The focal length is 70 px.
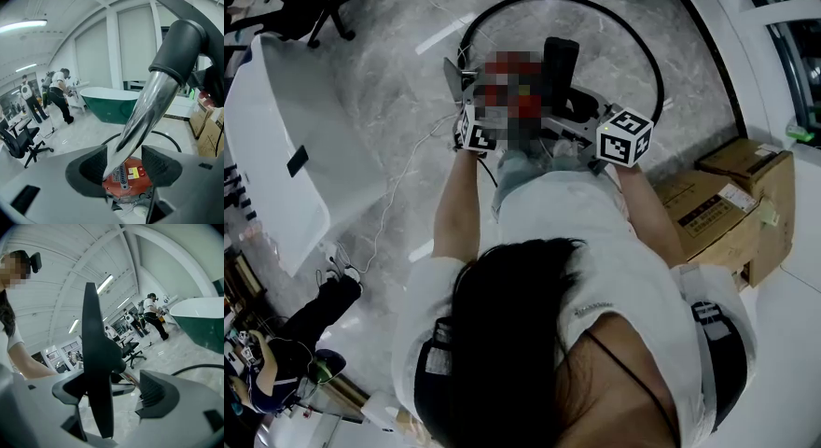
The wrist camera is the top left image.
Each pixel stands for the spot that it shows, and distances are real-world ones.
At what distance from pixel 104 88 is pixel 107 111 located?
0.77 meters

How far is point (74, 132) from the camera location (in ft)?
4.29

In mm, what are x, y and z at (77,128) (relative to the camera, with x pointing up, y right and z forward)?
(-343, -744, 1428)

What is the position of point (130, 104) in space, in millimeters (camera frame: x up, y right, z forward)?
(112, 288, 1048)

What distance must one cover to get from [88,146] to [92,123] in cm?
57.4

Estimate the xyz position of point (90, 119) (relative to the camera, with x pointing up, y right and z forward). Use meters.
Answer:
(-0.180, -0.523, 1.657)

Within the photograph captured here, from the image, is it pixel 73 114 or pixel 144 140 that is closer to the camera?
pixel 144 140

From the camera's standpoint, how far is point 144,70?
4.027ft

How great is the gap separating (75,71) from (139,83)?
224.8 centimetres

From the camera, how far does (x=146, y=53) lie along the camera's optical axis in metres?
1.04

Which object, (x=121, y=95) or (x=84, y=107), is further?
(x=84, y=107)

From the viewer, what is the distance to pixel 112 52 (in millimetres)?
1253

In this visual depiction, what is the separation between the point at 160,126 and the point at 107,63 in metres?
1.88

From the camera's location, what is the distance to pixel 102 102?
43.97 inches

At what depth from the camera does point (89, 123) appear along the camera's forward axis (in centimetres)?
150.5

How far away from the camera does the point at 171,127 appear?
0.96m

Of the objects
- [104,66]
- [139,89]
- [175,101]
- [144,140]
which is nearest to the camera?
[144,140]

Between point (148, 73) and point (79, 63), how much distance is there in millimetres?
2275

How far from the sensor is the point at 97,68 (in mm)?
1827

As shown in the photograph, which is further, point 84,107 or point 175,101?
point 84,107

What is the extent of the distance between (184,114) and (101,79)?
7.424 ft

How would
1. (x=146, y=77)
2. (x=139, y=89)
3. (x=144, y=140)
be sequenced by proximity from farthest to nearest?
(x=139, y=89), (x=146, y=77), (x=144, y=140)

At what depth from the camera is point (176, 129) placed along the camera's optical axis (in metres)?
0.88
